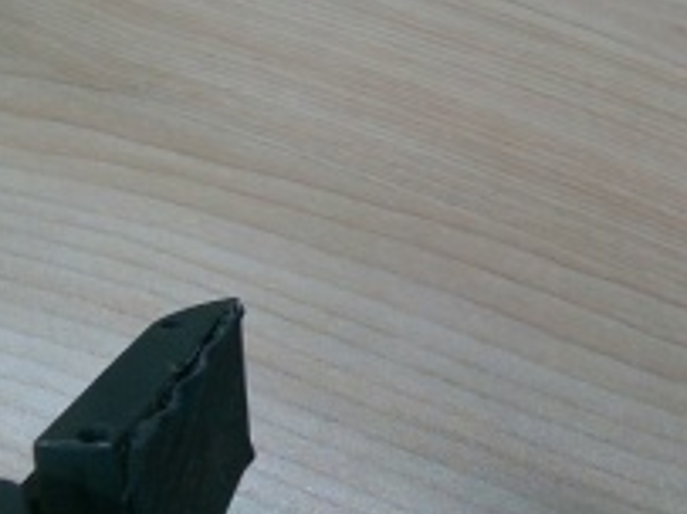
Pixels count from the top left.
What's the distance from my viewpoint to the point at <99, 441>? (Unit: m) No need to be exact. 0.07m
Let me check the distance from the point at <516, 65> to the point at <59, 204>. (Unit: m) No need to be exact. 0.12m
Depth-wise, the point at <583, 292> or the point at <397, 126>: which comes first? the point at <583, 292>
